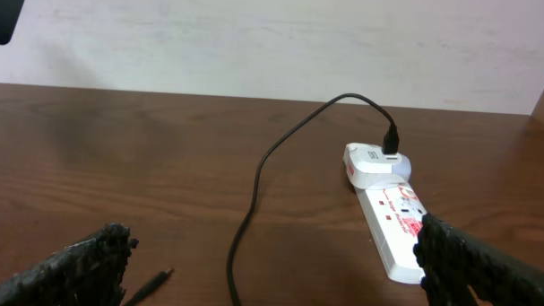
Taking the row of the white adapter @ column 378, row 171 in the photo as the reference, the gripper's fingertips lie below it.
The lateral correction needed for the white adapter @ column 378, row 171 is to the right.
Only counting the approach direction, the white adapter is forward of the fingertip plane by 8.8 inches.
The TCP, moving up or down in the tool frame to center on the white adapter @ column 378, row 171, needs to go 3.9 inches down.
